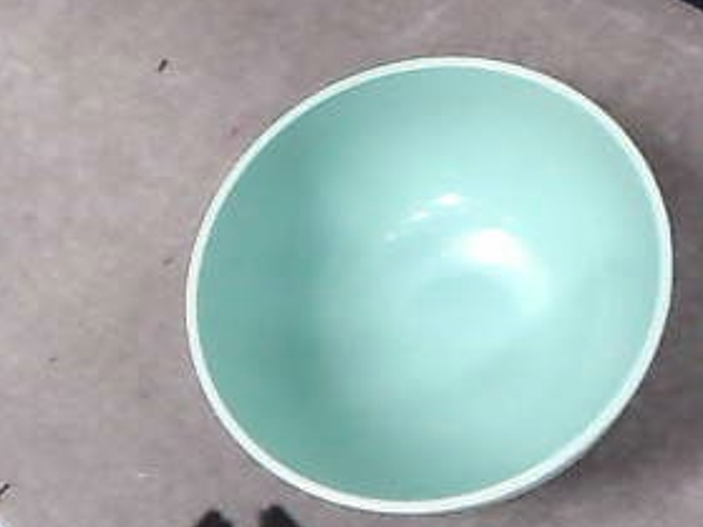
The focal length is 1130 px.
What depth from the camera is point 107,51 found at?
0.410 metres

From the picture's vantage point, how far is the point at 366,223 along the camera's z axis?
329mm

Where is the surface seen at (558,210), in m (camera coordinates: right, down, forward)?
(0.055, -0.014, 0.311)

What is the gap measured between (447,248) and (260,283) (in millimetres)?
57

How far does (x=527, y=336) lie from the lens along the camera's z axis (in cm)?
31.8

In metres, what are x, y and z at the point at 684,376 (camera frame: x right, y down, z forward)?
(0.087, 0.030, 0.311)

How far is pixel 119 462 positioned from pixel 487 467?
12.4 cm

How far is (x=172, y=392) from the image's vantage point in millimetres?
349

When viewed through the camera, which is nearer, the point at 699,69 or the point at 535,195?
the point at 535,195

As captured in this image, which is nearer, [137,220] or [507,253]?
[507,253]

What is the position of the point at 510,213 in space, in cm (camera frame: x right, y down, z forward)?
(4.4, -1.4, 32.3)

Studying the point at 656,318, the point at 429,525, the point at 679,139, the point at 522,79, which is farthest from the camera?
the point at 679,139

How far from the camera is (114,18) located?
41.5 centimetres

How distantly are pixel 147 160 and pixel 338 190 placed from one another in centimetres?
9.4

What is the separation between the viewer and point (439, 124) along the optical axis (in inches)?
12.34

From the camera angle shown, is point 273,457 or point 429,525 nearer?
point 273,457

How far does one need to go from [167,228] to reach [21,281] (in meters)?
0.056

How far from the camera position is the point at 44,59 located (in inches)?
16.44

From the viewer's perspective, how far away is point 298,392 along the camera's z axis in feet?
1.013

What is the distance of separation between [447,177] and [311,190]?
0.039 meters

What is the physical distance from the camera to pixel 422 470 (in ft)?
0.953

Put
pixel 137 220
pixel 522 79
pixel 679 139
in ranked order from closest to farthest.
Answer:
pixel 522 79
pixel 679 139
pixel 137 220
